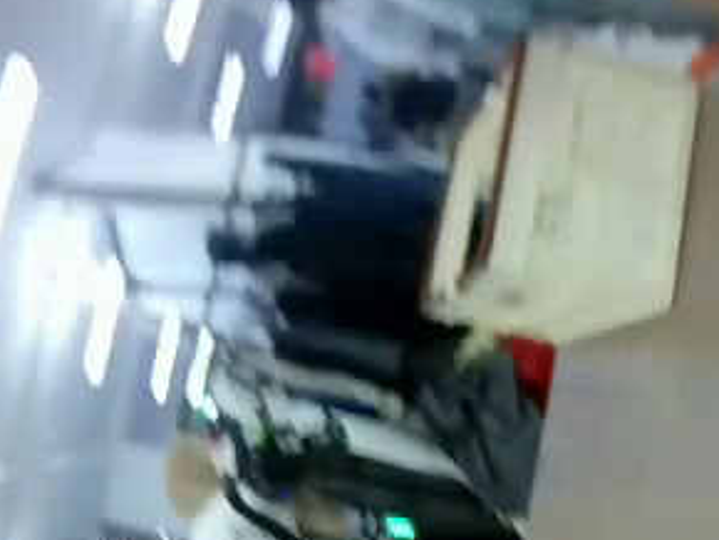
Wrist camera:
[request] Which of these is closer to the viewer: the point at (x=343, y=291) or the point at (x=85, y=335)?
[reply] The point at (x=343, y=291).
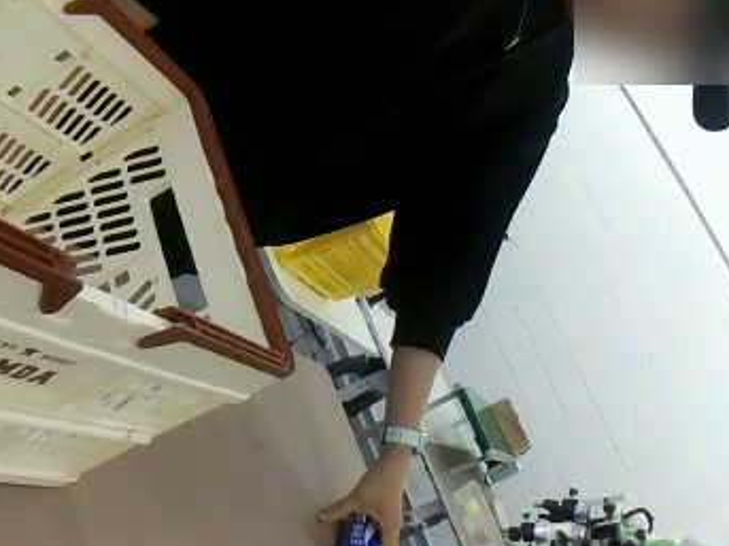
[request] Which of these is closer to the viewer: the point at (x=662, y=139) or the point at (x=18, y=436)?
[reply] The point at (x=18, y=436).
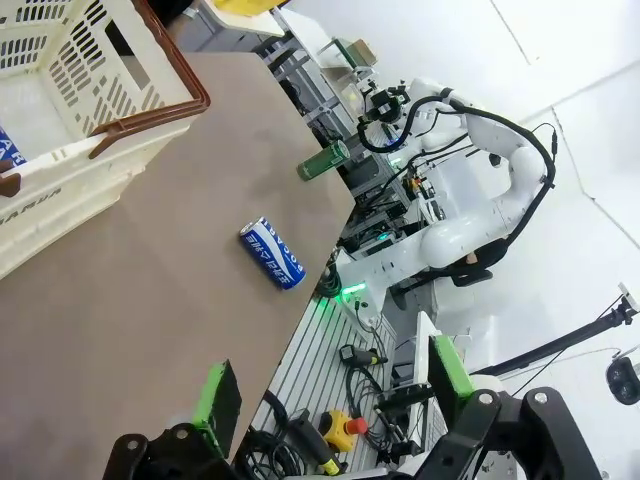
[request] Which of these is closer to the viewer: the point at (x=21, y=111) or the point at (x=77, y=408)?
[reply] The point at (x=77, y=408).
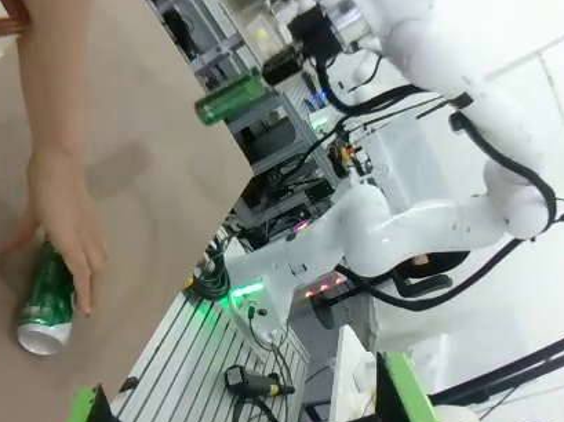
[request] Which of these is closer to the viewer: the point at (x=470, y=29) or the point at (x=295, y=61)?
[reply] The point at (x=295, y=61).
